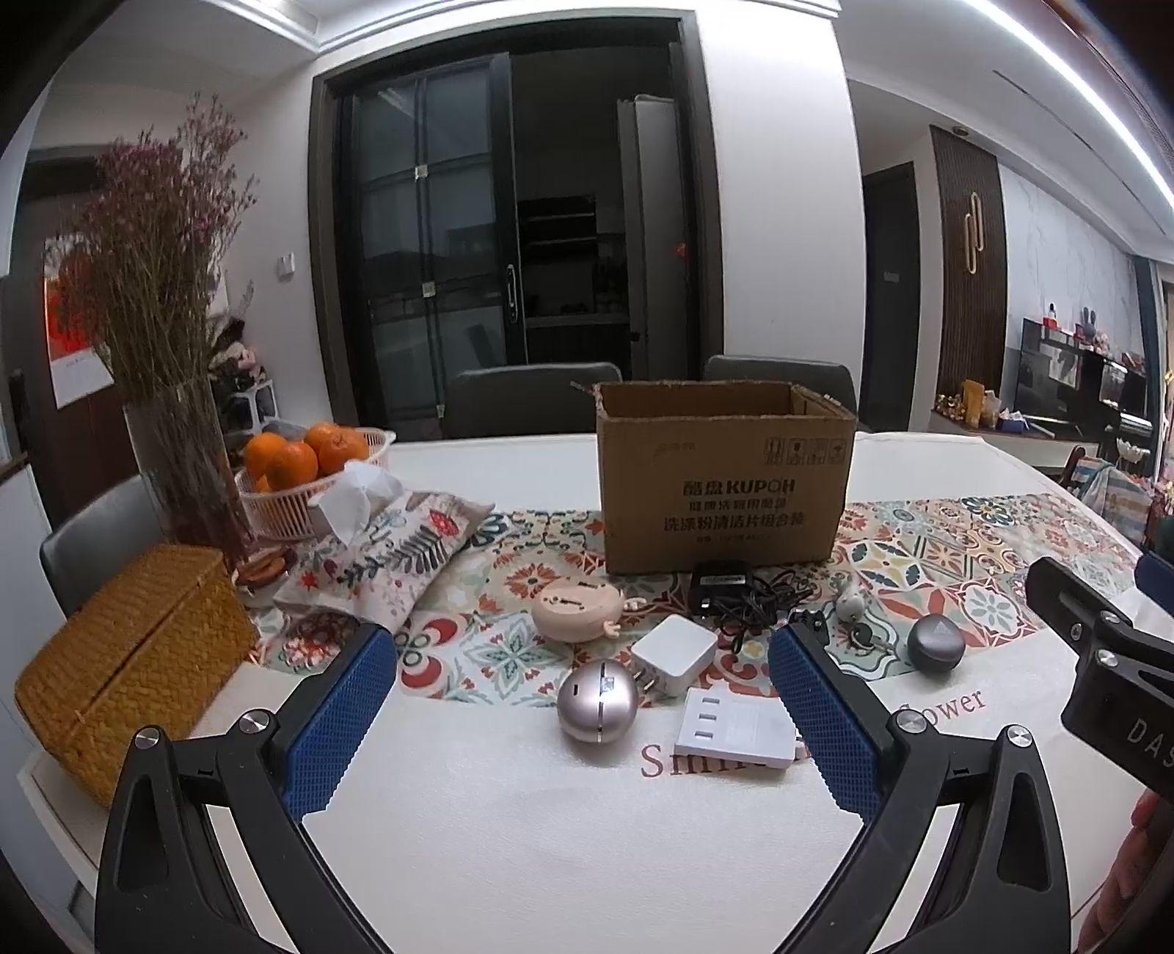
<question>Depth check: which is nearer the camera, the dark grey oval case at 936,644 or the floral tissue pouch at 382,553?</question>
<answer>the dark grey oval case</answer>
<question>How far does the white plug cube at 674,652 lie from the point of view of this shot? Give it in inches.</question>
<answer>11.6 inches</answer>
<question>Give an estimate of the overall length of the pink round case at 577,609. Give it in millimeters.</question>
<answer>69 millimeters</answer>
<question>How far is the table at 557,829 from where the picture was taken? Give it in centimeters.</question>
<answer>20.1 centimeters</answer>
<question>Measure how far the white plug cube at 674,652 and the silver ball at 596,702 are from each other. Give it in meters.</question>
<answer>0.071 meters</answer>
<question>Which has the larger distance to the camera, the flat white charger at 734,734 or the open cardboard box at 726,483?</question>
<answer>the open cardboard box</answer>
